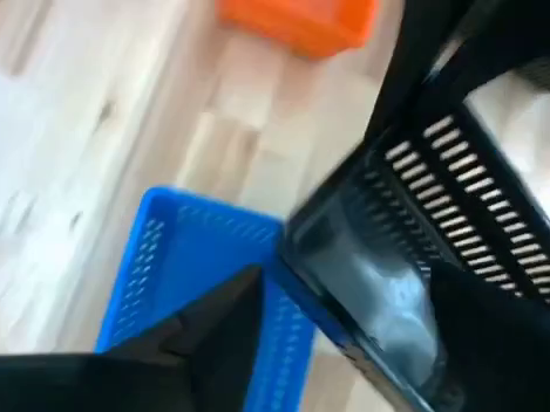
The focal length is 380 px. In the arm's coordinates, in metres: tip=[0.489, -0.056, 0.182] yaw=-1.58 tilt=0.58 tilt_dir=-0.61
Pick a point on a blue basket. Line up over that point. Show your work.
Blue basket: at (197, 239)
Going straight down, the gripper lands at: (309, 276)
Offset right in the image ≈ -0.032 m
Offset up in the image ≈ 0.022 m
Image right, in the arm's axes = (cos(yaw), sin(yaw)) = (cos(-1.58), sin(-1.58)) = (-0.009, -1.000)
Image up, in the arm's axes = (-sin(yaw), cos(yaw)) = (1.000, -0.009)
Move = offset right × image right + offset up × image up = -0.032 × (-0.009, -1.000) + 0.022 × (1.000, -0.009) = (0.022, 0.032) m
Target = tip + move = (0.489, -0.056) + (0.022, 0.032) = (0.511, -0.024) m
Length of the move = √(0.022² + 0.032²) = 0.039 m
Lined up already (within 0.02 m)? 0.039 ≥ 0.02, so no
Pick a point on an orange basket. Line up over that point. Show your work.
Orange basket: at (323, 27)
Going straight down, the gripper lands at: (309, 276)
Offset right in the image ≈ 0.039 m
Offset up in the image ≈ 0.157 m
Image right, in the arm's axes = (cos(yaw), sin(yaw)) = (cos(-1.58), sin(-1.58)) = (-0.009, -1.000)
Image up, in the arm's axes = (-sin(yaw), cos(yaw)) = (1.000, -0.009)
Move = offset right × image right + offset up × image up = 0.039 × (-0.009, -1.000) + 0.157 × (1.000, -0.009) = (0.157, -0.040) m
Target = tip + move = (0.489, -0.056) + (0.157, -0.040) = (0.646, -0.096) m
Length of the move = √(0.157² + (-0.040)²) = 0.162 m
Lined up already (within 0.02 m)? 0.162 ≥ 0.02, so no
